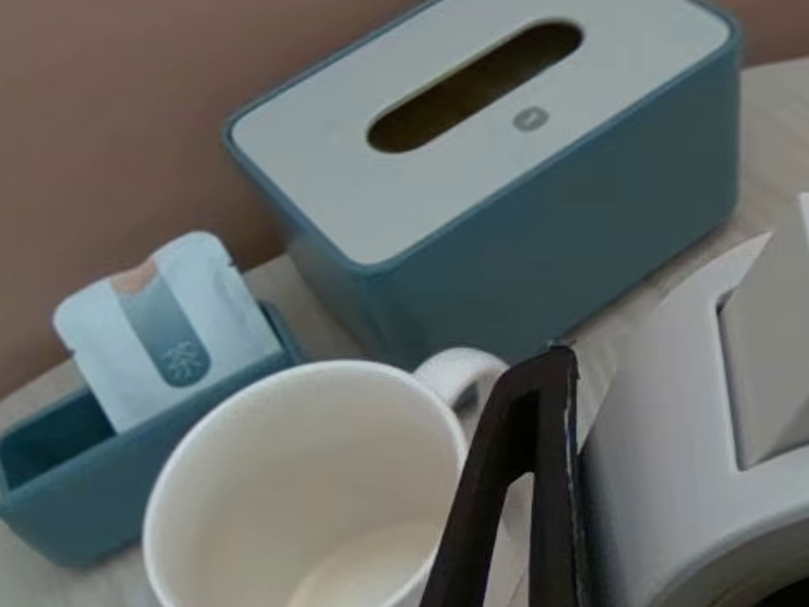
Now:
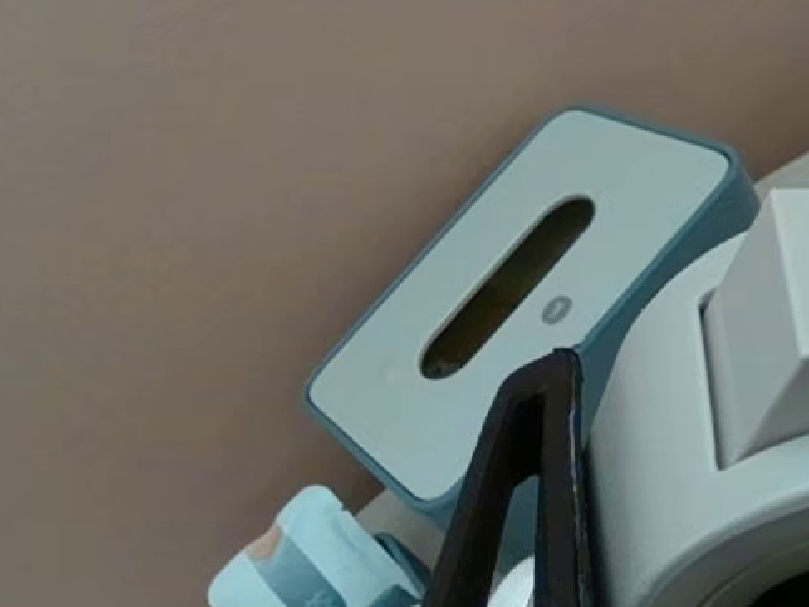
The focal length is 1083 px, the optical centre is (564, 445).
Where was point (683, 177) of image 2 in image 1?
[680, 33]
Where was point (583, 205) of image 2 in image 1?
[570, 31]
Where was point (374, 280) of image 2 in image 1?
[322, 39]
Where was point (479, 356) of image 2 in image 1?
[438, 143]
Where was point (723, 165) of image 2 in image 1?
[724, 33]
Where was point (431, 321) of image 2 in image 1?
[384, 97]
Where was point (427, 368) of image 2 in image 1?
[376, 140]
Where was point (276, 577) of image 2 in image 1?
[139, 316]
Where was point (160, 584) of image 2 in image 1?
out of view
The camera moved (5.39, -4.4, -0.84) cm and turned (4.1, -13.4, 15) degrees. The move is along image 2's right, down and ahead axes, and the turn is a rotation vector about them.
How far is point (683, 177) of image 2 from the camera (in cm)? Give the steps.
Same point in image 1: (680, 33)
Lens distortion: small
With the camera's turn undone = (680, 33) rotated by (-4.1, 13.4, -15) degrees = (833, 55)
Disparity in x = 833 − 683 = 150 px
Pixels from centre = 833 − 564 = 269 px
Depth = (focal length × move right − pixels from centre × move ahead) ÷ disparity = (1083 × 5.39 − 269 × (-0.84)) ÷ 150 = (5837.37 − (-225.96)) ÷ 150 = 6063.33 ÷ 150 = 40.4 cm
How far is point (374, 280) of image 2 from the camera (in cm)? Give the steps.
Same point in image 1: (322, 39)
Lens distortion: small
With the camera's turn undone = (322, 39) rotated by (-4.1, 13.4, -15) degrees = (498, 176)
Disparity in x = 498 − 374 = 124 px
Pixels from centre = 498 − 564 = -66 px
Depth = (focal length × move right − pixels from centre × move ahead) ÷ disparity = (1083 × 5.39 − (-66) × (-0.84)) ÷ 124 = (5837.37 − 55.44) ÷ 124 = 5781.93 ÷ 124 = 46.6 cm
